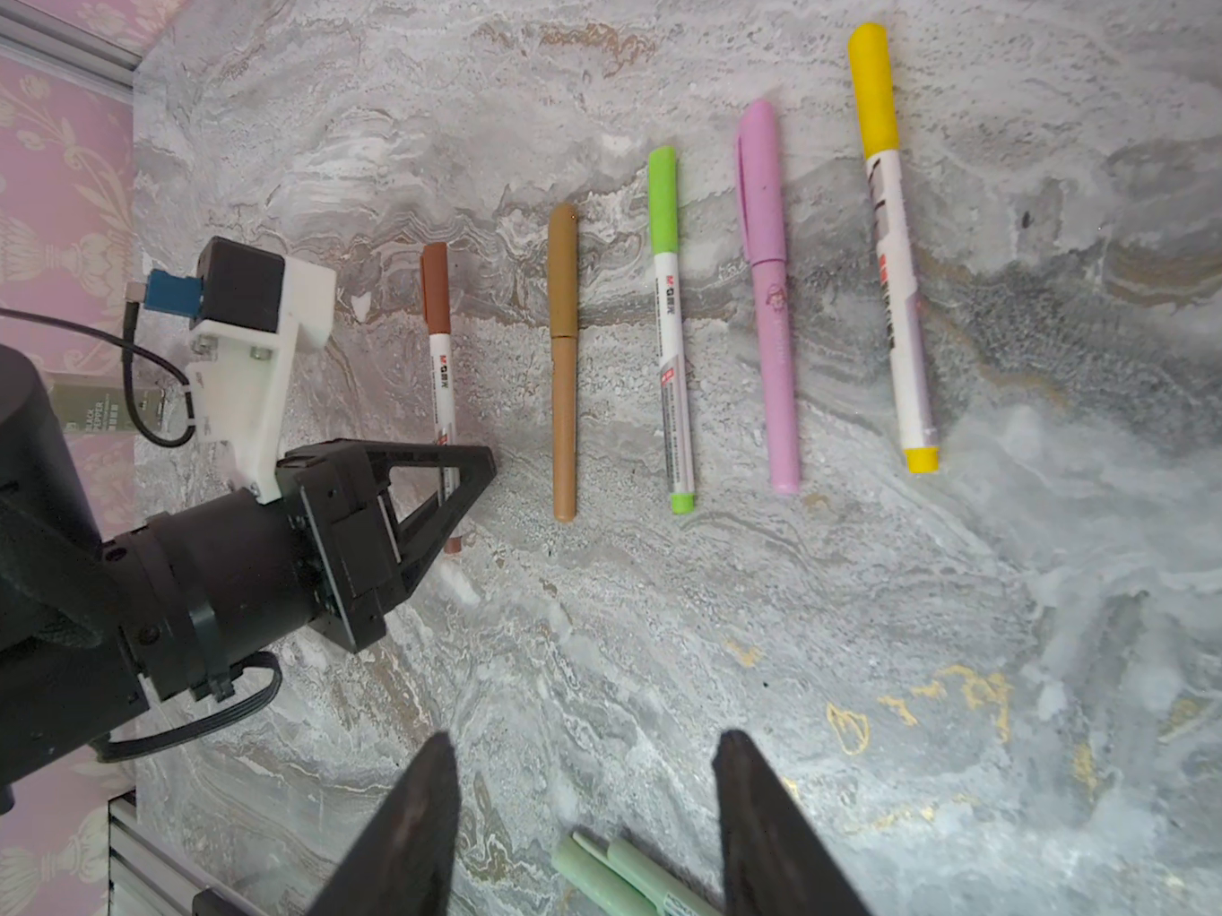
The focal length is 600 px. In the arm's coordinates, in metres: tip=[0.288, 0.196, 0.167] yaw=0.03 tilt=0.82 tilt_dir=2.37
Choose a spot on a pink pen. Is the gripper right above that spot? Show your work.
Pink pen: at (759, 138)
Spot straight below the gripper: (831, 603)
Error right in the picture ~ -0.015 m
Error up in the picture ~ 0.161 m
Picture right, in the arm's axes = (cos(yaw), sin(yaw)) = (cos(0.03), sin(0.03)) = (1.000, 0.030)
Picture up, in the arm's axes = (-sin(yaw), cos(yaw)) = (-0.030, 1.000)
Move = error right * picture right + error up * picture up = -0.015 * (1.000, 0.030) + 0.161 * (-0.030, 1.000) = (-0.020, 0.161) m
New position = tip + move = (0.288, 0.196) + (-0.020, 0.161) = (0.268, 0.357) m
Distance to move = sqrt((-0.020)**2 + 0.161**2) = 0.162 m
Lined up (within 0.02 m)? 0.162 >= 0.02, so no
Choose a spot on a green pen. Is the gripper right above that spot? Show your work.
Green pen: at (663, 164)
Spot straight below the gripper: (831, 603)
Error right in the picture ~ -0.056 m
Error up in the picture ~ 0.164 m
Picture right, in the arm's axes = (cos(yaw), sin(yaw)) = (cos(0.03), sin(0.03)) = (1.000, 0.030)
Picture up, in the arm's axes = (-sin(yaw), cos(yaw)) = (-0.030, 1.000)
Move = error right * picture right + error up * picture up = -0.056 * (1.000, 0.030) + 0.164 * (-0.030, 1.000) = (-0.061, 0.162) m
New position = tip + move = (0.288, 0.196) + (-0.061, 0.162) = (0.227, 0.358) m
Distance to move = sqrt((-0.061)**2 + 0.162**2) = 0.173 m
Lined up (within 0.02 m)? 0.173 >= 0.02, so no
